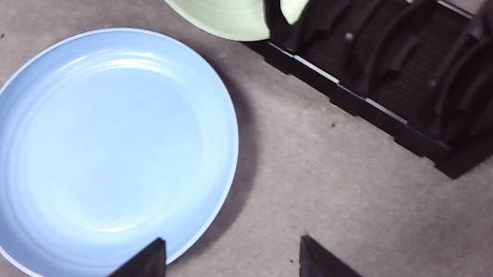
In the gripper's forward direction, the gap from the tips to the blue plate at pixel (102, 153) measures 20 cm.
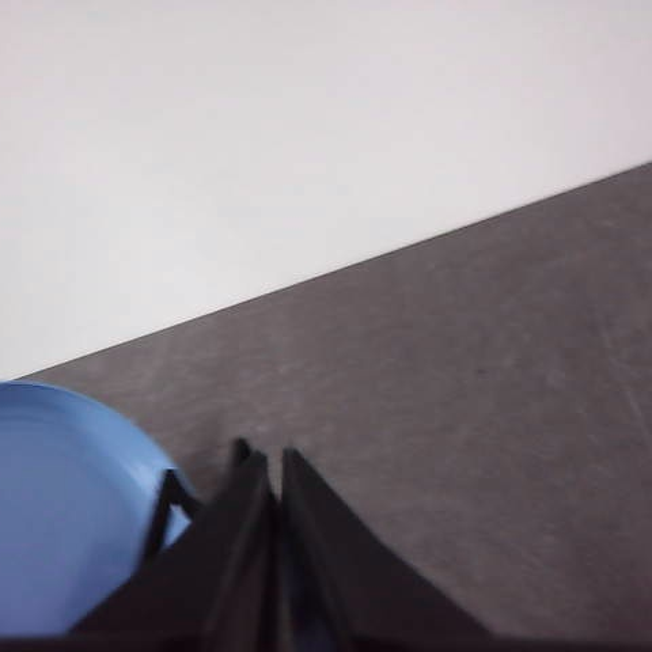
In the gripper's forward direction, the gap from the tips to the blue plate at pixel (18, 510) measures 19 cm.
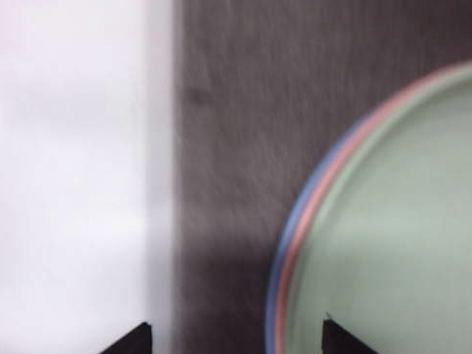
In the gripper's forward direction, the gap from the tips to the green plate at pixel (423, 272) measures 8 cm.
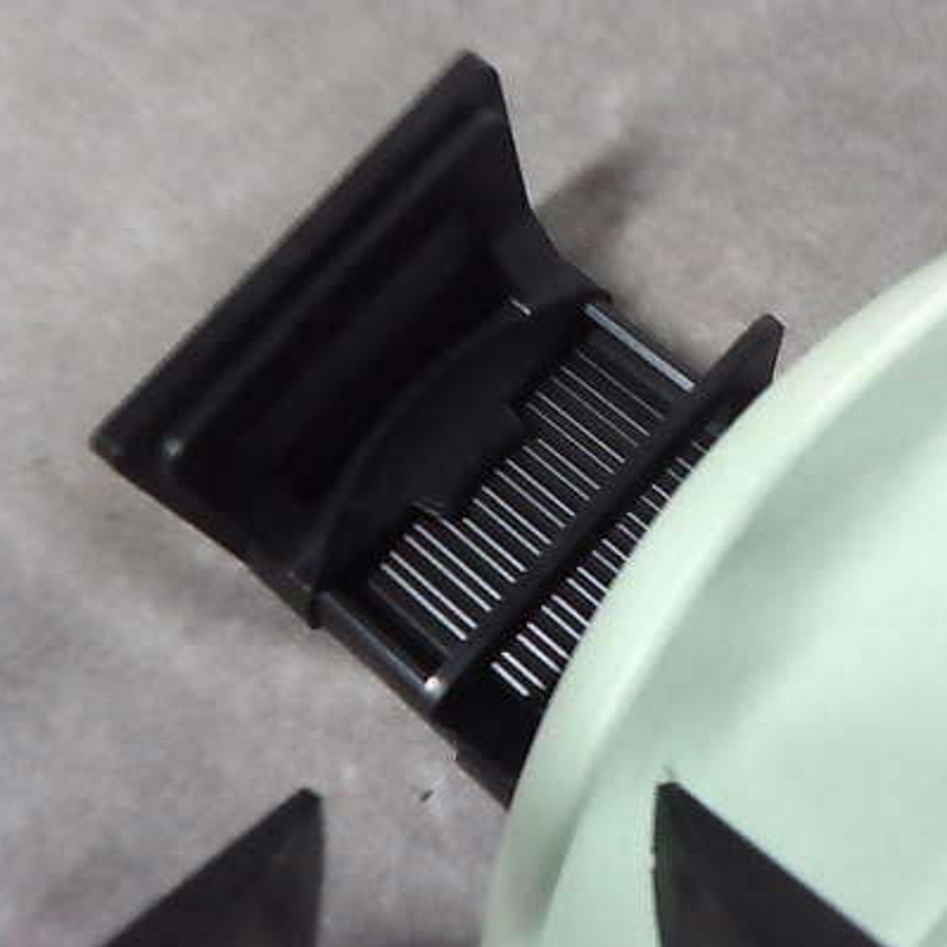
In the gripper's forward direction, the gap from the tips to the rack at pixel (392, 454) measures 16 cm.
